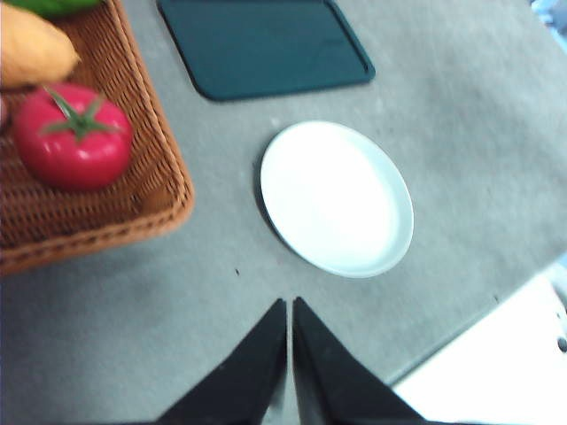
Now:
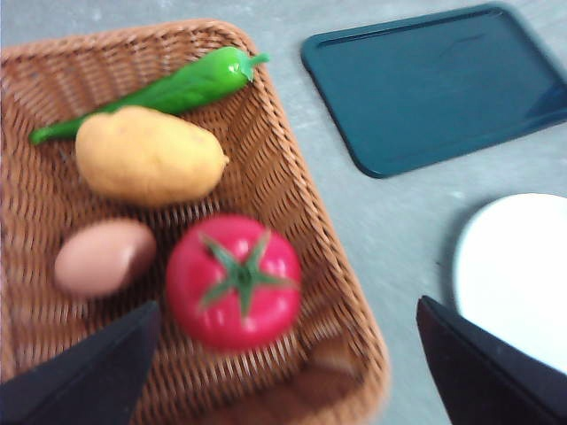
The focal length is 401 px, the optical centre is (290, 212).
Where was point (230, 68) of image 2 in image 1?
out of view
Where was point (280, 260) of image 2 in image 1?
[112, 118]
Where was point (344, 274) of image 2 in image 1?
[166, 140]
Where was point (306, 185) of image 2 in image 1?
[142, 79]
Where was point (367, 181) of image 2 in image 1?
[204, 102]
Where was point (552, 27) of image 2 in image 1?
[363, 21]
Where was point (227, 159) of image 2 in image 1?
[78, 58]
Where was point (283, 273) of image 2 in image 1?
[115, 126]
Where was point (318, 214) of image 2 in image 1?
[150, 99]
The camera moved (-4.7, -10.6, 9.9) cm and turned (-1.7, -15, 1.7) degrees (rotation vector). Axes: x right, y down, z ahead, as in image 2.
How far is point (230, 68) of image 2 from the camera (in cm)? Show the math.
Same point in image 1: out of view, so can't triangulate
Depth by eye ≈ 28.4 cm
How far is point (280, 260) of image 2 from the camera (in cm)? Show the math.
Same point in image 1: (112, 118)
Lens distortion: small
Corrected for the turn = (112, 118) rotated by (1.7, 15, -1.7) degrees = (224, 116)
Parallax in y = 116 - 260 = -144 px
Pixels from centre = 116 - 212 = -96 px
Depth = (focal length · move down - pixels from centre · move ahead) / parallax = (401 · (-10.6) - (-96) · 9.9) / (-144) = (-4250.6 - (-950.4)) / (-144) = -3300.2 / (-144) = 22.9 cm
